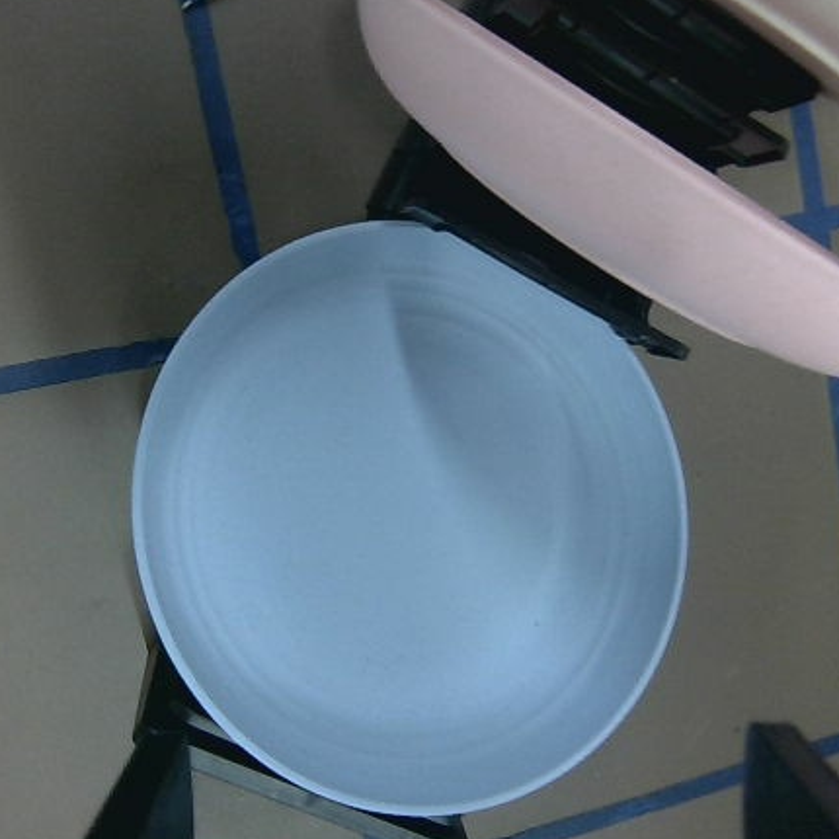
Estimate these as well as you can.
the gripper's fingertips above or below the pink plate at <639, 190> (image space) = below
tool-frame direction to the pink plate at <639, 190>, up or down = up
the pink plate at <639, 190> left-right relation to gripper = right
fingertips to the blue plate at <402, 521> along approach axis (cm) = 18.5
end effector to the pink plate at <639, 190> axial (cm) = 3.6
